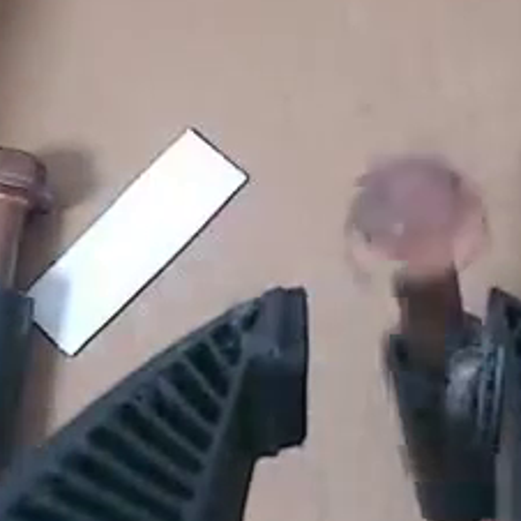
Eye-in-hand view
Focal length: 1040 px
Q: The white paper slip: how long, in millimeters? Just the number.
A: 50
Q: Along the viewing direction, how far away is the white paper slip, in millimeters? Just the number.
A: 220
